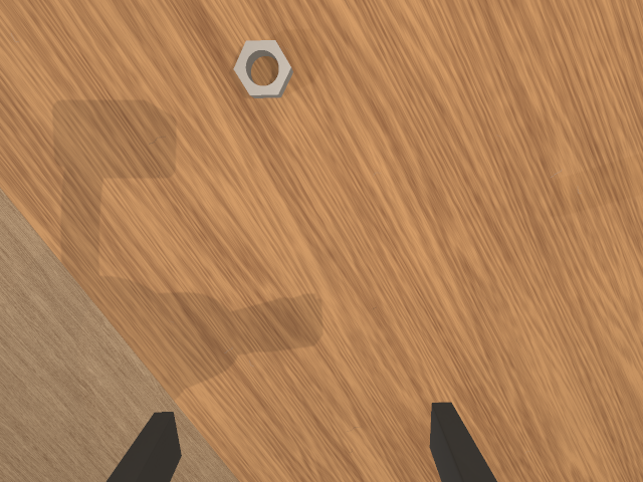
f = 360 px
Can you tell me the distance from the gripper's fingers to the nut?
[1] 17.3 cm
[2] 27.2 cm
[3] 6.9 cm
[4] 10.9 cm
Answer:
[1]
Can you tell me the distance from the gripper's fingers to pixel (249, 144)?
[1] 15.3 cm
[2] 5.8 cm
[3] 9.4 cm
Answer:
[1]
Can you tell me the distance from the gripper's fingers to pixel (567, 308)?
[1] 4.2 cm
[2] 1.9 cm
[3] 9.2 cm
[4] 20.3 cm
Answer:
[4]
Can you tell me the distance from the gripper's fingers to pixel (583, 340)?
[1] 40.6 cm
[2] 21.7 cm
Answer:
[2]
